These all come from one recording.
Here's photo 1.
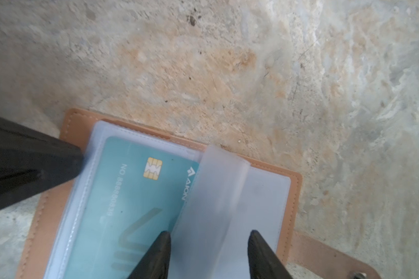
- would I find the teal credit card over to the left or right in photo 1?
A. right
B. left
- B
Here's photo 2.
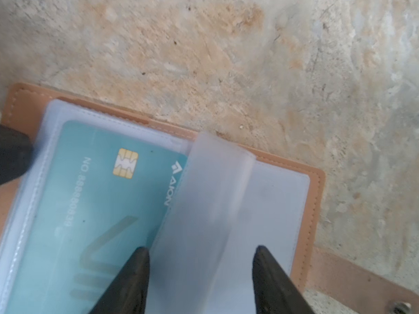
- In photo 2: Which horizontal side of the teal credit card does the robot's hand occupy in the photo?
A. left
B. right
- B
